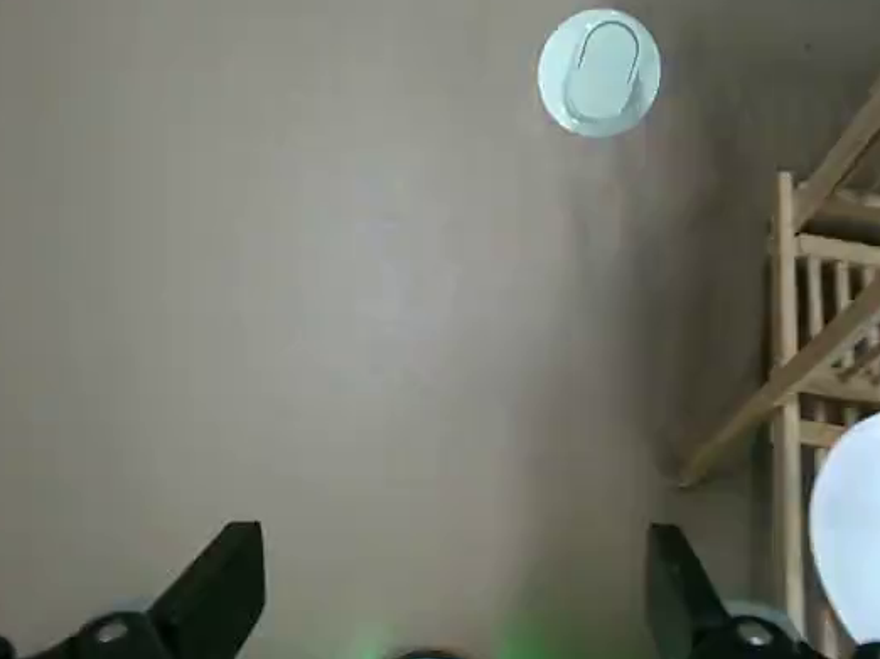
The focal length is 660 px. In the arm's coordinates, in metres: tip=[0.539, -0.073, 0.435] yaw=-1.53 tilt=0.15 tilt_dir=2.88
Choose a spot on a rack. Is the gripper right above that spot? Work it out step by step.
Rack: pixel (869, 295)
Spot straight below the gripper: (515, 244)
Error right in the image ≈ 0.202 m
Error up in the image ≈ 0.007 m (as if seen from straight overhead; perspective puts the point's pixel below the landing spot)
Image right, in the arm's axes = (cos(yaw), sin(yaw)) = (cos(-1.53), sin(-1.53)) = (0.041, -0.999)
Image up, in the arm's axes = (-sin(yaw), cos(yaw)) = (0.999, 0.041)
Move = error right × image right + error up × image up = 0.202 × (0.041, -0.999) + 0.007 × (0.999, 0.041) = (0.015, -0.202) m
New position = tip + move = (0.539, -0.073) + (0.015, -0.202) = (0.554, -0.275) m
Length of the move = √(0.015² + (-0.202)²) = 0.203 m
Lined up (within 0.02 m)? 0.203 ≥ 0.02, so no
